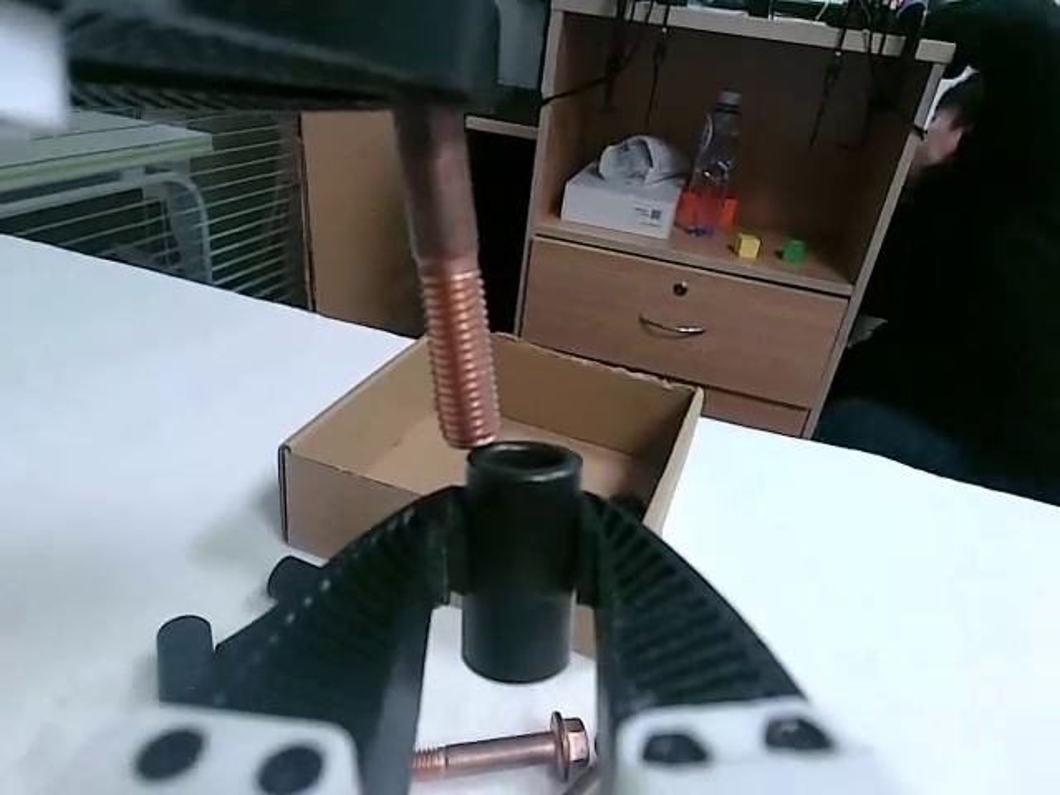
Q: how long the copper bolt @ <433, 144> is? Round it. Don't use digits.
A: Five centimetres.
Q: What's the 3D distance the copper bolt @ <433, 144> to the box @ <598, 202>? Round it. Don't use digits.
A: One hundred eighteen centimetres.
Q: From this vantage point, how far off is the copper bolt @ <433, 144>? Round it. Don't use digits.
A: Ten centimetres.
